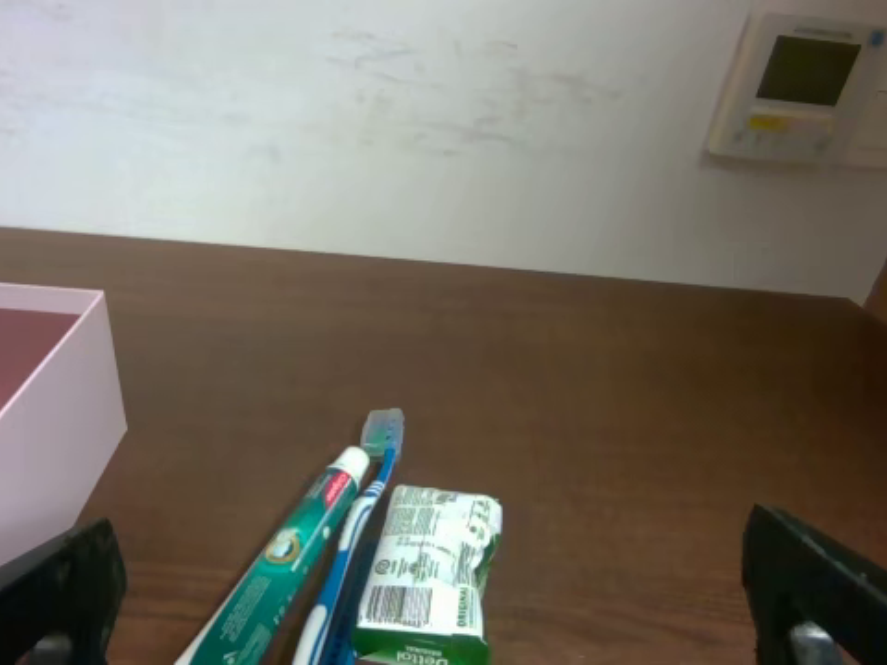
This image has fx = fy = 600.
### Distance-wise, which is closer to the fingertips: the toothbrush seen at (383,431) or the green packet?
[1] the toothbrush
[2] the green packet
[2]

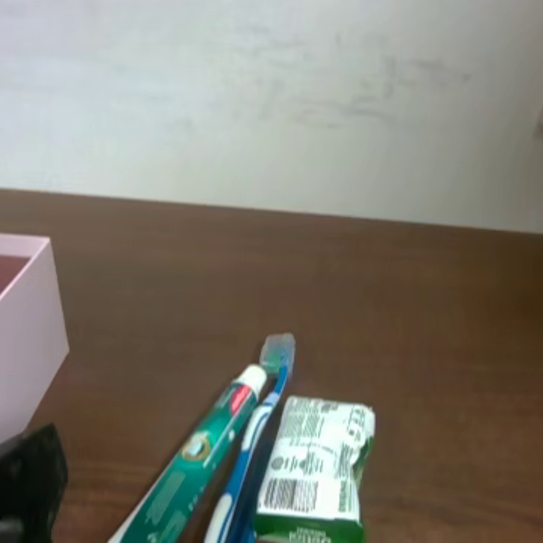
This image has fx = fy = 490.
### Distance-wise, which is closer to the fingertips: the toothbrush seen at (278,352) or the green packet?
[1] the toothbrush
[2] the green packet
[2]

